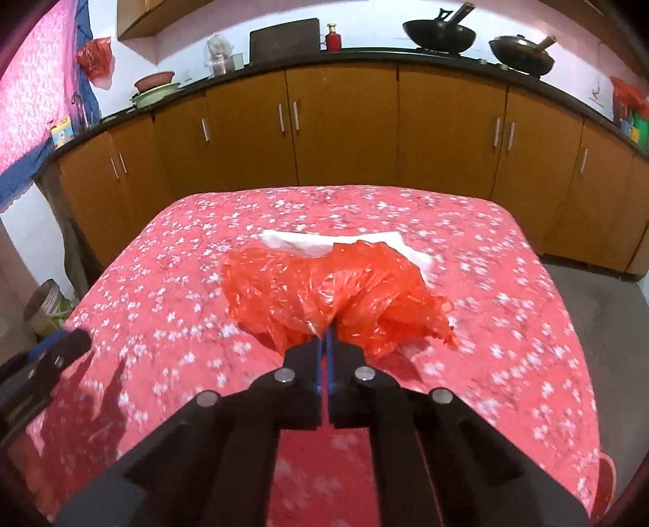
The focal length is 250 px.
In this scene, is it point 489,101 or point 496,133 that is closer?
point 489,101

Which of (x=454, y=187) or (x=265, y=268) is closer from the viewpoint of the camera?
(x=265, y=268)

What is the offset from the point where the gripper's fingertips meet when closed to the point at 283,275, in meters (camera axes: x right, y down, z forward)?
(-0.022, -0.031, 0.004)

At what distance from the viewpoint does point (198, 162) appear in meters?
1.011

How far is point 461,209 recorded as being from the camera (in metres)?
0.278

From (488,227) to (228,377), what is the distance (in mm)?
305

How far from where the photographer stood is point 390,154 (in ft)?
2.588

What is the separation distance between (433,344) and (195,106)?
1179 millimetres

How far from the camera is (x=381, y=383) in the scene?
0.238 ft

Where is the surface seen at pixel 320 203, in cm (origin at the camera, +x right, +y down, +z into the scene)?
(-0.4, -7.7, 30.8)

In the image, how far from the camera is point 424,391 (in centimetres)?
12.8

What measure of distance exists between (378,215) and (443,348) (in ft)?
0.577

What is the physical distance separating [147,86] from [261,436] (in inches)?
73.30

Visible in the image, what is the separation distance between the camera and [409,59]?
0.543m

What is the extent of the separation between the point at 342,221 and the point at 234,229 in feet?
0.425

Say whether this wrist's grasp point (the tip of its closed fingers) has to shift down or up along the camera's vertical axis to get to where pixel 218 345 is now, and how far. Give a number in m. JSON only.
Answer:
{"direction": "down", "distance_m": 0.024}

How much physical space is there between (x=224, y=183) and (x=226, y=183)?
15mm

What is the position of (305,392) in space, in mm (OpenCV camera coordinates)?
(-6, 42, 74)

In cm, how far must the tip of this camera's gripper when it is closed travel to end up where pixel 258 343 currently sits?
6.3

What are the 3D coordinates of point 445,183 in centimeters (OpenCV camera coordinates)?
(44.4, -29.4, 79.2)

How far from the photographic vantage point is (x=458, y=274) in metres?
0.200

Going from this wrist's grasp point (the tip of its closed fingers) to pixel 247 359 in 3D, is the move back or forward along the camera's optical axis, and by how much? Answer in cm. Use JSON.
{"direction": "forward", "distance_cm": 2.8}

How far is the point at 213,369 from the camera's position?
0.494 ft

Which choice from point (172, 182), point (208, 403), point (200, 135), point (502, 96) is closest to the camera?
point (208, 403)

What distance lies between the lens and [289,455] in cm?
10.7

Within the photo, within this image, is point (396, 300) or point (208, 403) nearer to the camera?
point (208, 403)

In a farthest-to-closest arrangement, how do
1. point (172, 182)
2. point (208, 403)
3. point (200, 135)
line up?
point (172, 182)
point (200, 135)
point (208, 403)
